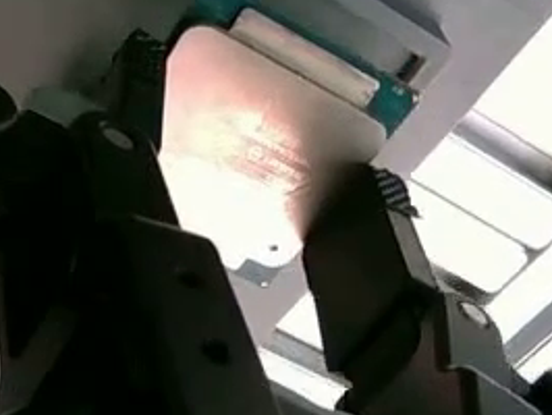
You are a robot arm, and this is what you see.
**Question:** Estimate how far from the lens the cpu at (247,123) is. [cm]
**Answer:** ~14.4 cm

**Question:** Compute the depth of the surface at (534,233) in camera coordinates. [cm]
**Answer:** ~21.2 cm

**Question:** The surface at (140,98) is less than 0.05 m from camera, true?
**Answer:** no

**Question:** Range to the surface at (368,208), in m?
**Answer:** ~0.147 m

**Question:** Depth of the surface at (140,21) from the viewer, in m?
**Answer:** ~0.167 m

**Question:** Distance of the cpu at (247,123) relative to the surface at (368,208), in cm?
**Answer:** ~2.6 cm

